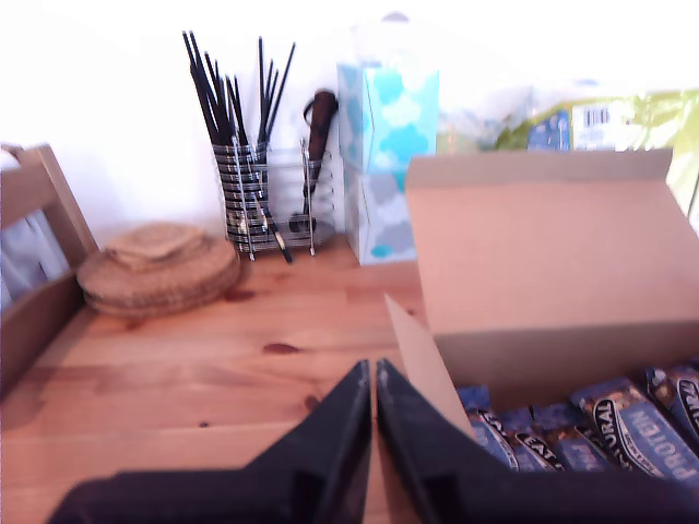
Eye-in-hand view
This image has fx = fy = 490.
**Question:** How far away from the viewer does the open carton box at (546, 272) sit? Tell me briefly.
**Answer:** Roughly 34.5 cm from the viewpoint.

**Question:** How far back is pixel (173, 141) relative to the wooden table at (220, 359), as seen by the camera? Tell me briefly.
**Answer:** Looks like 20.7 cm.

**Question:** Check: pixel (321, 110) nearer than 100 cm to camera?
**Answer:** yes

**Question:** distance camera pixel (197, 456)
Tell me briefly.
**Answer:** Around 34.2 cm.

